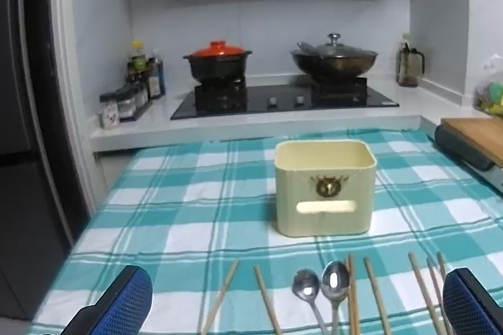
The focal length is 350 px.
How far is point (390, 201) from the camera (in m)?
0.663
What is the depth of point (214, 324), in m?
0.398
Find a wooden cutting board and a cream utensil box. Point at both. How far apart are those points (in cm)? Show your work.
Wooden cutting board: pixel (497, 140), depth ≈ 75.1 cm
Cream utensil box: pixel (324, 180), depth ≈ 52.5 cm
Gap in the image plane ≈ 46.0 cm
Depth gap = 75.1 − 52.5 = 22.6 cm
Straight-line distance = √(gap in the image plane² + depth gap²) = √(46.0² + 22.6²) = 51.3 cm
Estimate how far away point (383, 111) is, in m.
1.063
